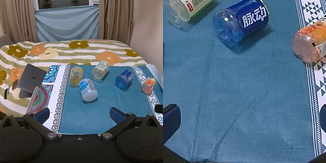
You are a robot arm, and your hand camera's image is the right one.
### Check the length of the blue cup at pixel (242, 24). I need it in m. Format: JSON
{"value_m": 0.106}

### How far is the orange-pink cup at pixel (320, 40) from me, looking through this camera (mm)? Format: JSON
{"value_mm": 332}

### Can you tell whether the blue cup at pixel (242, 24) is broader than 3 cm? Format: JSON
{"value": true}

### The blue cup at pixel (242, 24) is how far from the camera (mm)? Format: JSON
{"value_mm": 361}

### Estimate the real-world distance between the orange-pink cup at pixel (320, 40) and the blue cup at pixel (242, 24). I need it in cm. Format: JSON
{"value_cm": 12.9}

